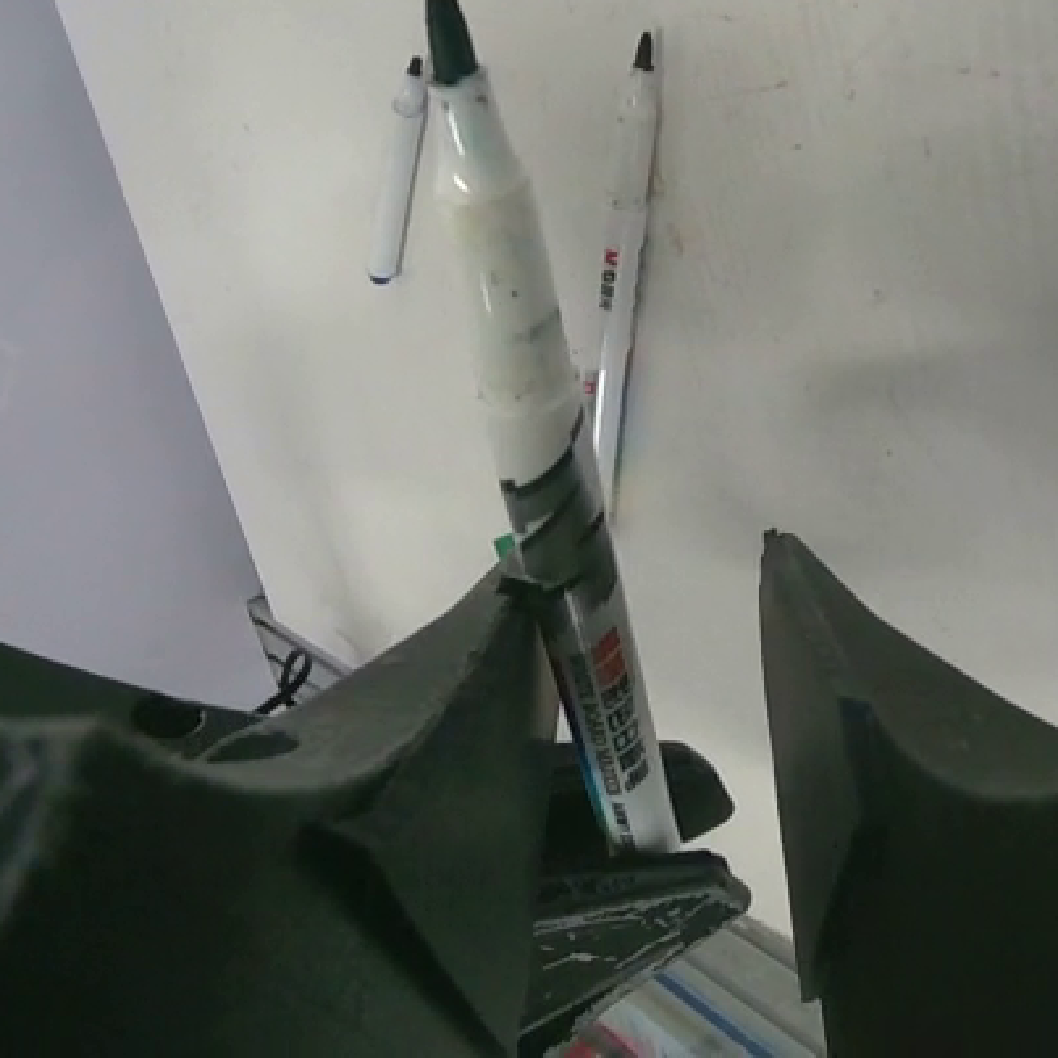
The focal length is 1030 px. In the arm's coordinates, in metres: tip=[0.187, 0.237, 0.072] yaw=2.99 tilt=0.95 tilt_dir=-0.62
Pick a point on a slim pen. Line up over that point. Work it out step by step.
Slim pen: at (636, 119)
Spot straight below the gripper: (913, 439)
Gap right in the image ≈ -0.070 m
Gap up in the image ≈ 0.044 m
Image right, in the arm's axes = (cos(yaw), sin(yaw)) = (cos(2.99), sin(2.99)) = (-0.989, 0.151)
Image up, in the arm's axes = (-sin(yaw), cos(yaw)) = (-0.151, -0.989)
Move = gap right × image right + gap up × image up = -0.070 × (-0.989, 0.151) + 0.044 × (-0.151, -0.989) = (0.063, -0.054) m
Goal = tip + move = (0.187, 0.237) + (0.063, -0.054) = (0.250, 0.183) m
Distance to move = √(0.063² + (-0.054)²) = 0.083 m
Already lined up (within 0.02 m)? 0.083 ≥ 0.02, so no
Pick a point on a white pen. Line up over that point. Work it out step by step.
White pen: at (410, 101)
Spot straight below the gripper: (913, 439)
Gap right in the image ≈ -0.172 m
Gap up in the image ≈ 0.032 m
Image right, in the arm's axes = (cos(yaw), sin(yaw)) = (cos(2.99), sin(2.99)) = (-0.989, 0.151)
Image up, in the arm's axes = (-sin(yaw), cos(yaw)) = (-0.151, -0.989)
Move = gap right × image right + gap up × image up = -0.172 × (-0.989, 0.151) + 0.032 × (-0.151, -0.989) = (0.165, -0.058) m
Goal = tip + move = (0.187, 0.237) + (0.165, -0.058) = (0.352, 0.179) m
Distance to move = √(0.165² + (-0.058)²) = 0.175 m
Already lined up (within 0.02 m)? 0.175 ≥ 0.02, so no
